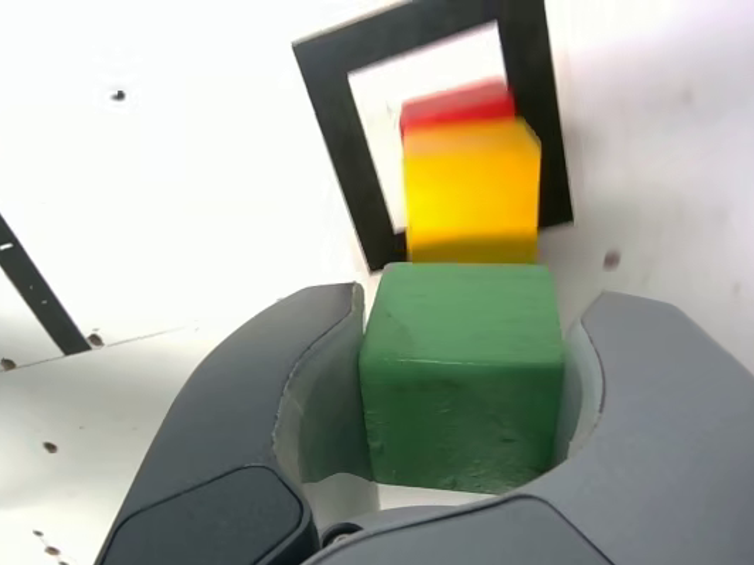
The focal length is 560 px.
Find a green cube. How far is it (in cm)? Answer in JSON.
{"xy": [485, 428], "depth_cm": 11.0}
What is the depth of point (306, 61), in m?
0.226
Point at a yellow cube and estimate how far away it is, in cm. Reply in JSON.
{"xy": [472, 173], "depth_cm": 16.4}
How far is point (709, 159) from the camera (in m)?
0.230
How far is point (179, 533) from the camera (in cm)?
6.8
